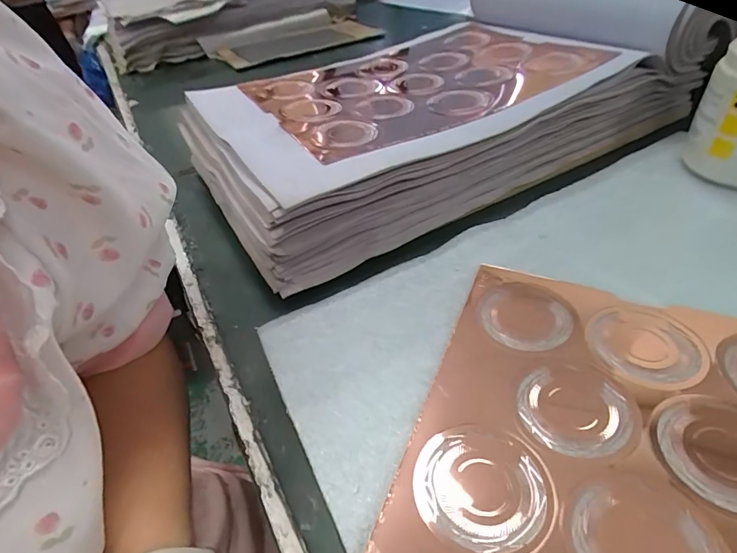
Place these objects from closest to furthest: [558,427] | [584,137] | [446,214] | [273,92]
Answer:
[558,427], [446,214], [584,137], [273,92]

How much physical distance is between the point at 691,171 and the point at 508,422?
30.5 cm

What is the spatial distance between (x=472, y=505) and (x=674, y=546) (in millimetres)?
79

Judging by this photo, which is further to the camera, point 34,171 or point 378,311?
point 378,311

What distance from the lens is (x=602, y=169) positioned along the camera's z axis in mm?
395

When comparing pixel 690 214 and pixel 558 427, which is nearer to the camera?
pixel 558 427

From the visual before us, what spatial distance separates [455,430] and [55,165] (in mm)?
209

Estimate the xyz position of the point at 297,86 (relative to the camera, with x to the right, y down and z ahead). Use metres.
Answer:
(-0.073, -0.193, 0.445)

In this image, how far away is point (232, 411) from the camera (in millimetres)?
250

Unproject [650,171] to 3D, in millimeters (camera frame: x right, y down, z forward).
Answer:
(249, -93, 387)

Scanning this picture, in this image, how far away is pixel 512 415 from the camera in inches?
8.85

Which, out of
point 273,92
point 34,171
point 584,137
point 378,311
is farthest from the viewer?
point 273,92

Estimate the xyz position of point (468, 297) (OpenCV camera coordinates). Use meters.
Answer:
(0.066, 0.014, 0.291)

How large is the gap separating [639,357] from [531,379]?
0.063m

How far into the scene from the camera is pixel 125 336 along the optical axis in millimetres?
244

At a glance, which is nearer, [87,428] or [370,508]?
[87,428]

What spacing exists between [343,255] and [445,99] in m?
0.178

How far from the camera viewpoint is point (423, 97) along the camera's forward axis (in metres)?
0.398

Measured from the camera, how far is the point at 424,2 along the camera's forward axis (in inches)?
33.30

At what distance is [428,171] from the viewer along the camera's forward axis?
322mm

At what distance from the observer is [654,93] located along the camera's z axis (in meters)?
0.409

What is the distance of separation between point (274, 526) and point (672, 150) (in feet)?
1.462

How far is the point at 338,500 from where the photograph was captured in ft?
0.665
